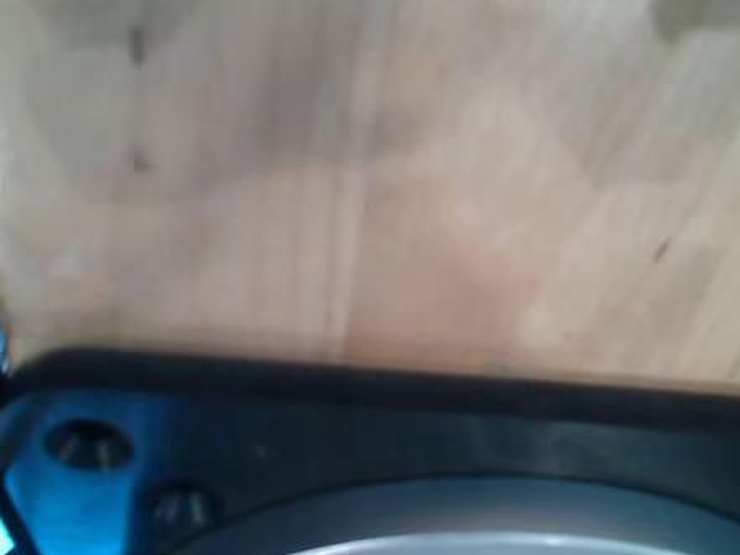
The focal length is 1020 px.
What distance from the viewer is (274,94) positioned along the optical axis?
98mm

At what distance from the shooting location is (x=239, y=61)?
0.10 metres

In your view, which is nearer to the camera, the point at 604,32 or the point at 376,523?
the point at 604,32

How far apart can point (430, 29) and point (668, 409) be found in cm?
6.2

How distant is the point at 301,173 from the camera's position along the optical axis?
0.346ft

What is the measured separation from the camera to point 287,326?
0.12 m

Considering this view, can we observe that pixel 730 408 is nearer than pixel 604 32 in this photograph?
No

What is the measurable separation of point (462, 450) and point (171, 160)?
5.4 cm

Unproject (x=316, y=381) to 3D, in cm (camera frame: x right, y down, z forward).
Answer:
(-0.7, 1.3, 12.7)

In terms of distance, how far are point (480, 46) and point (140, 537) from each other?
0.09 m

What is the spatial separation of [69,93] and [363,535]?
0.07 metres

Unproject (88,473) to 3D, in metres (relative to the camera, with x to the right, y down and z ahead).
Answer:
(-0.037, 0.026, 0.134)

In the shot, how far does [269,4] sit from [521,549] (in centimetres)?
8.0

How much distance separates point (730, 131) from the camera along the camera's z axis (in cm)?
10.2

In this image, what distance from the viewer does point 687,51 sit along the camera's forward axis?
96 millimetres

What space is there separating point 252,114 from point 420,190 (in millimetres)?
20

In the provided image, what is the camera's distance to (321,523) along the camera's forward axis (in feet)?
0.44

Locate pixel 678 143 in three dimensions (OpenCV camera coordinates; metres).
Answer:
(0.031, -0.013, 0.103)

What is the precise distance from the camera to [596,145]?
0.339ft

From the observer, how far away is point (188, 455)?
0.13 m

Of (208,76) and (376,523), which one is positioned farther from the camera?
(376,523)
